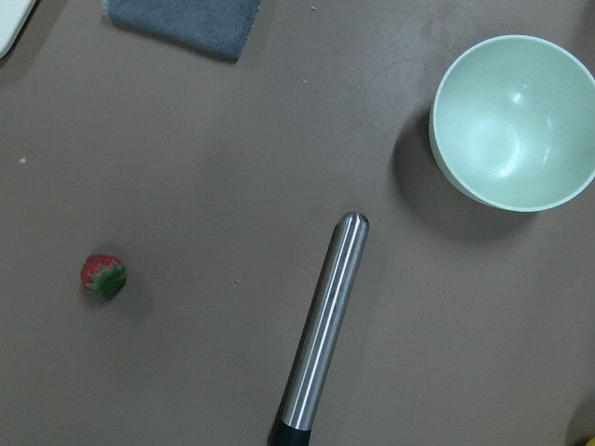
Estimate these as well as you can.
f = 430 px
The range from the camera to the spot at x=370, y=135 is 14.5 in.
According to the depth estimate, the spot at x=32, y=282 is 13.7 in from the camera.
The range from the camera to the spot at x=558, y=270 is 14.3 in.
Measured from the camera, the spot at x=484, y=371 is 14.0 in away.
